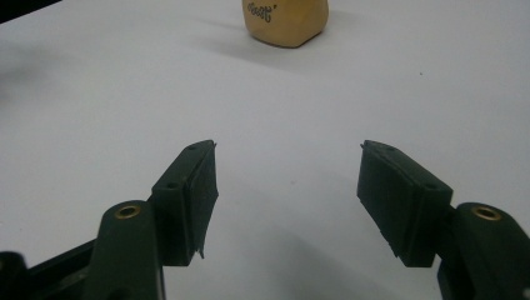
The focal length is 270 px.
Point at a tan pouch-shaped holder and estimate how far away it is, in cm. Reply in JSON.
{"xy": [284, 21], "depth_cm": 23.7}
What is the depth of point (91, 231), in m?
0.15
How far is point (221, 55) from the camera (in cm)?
27.0
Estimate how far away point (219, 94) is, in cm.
22.4
